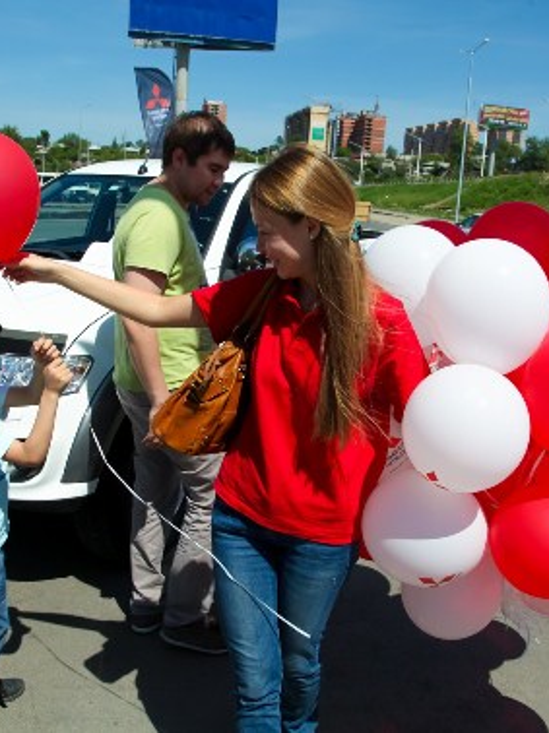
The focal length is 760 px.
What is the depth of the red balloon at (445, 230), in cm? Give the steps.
Edge pixels: (423, 220), (463, 242)
Real size ≈ 15.6 cm
Apparent size = sqrt((463 - 423)^2 + (242 - 220)^2) = 46 px
Distance = focal length * real size / apparent size = 760 * 15.6 / 46 = 257.7 cm
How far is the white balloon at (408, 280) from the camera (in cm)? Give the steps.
Edge pixels: (427, 227), (427, 353)
Real size ≈ 37.7 cm
Apparent size = 353 - 227 = 126 px
Distance = focal length * real size / apparent size = 760 * 37.7 / 126 = 227.4 cm
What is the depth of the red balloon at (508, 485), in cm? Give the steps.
Edge pixels: (481, 507), (544, 450)
Real size ≈ 23.6 cm
Apparent size = sqrt((544 - 481)^2 + (507 - 450)^2) = 85 px
Distance = focal length * real size / apparent size = 760 * 23.6 / 85 = 211.0 cm
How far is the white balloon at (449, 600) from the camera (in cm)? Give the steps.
Edge pixels: (407, 617), (503, 579)
Real size ≈ 29.7 cm
Apparent size = sqrt((503 - 407)^2 + (617 - 579)^2) = 103 px
Distance = focal length * real size / apparent size = 760 * 29.7 / 103 = 219.1 cm
